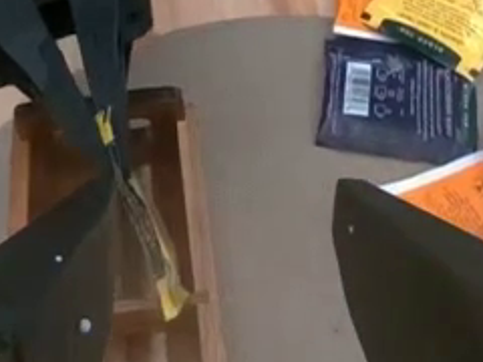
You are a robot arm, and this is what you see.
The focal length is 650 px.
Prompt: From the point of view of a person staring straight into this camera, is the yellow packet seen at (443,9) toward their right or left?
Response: left

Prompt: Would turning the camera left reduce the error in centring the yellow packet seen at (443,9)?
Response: no

